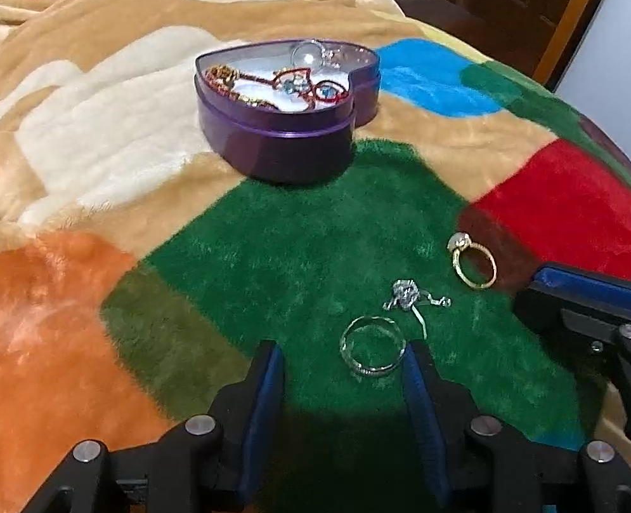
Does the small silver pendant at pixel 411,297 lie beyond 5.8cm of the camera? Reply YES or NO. YES
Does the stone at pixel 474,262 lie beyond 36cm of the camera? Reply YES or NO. NO
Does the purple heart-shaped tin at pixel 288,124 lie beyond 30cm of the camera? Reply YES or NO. NO
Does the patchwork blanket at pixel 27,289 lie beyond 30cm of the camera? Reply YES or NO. NO
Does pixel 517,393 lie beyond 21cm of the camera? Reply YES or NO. NO
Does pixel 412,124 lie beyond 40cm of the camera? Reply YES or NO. NO
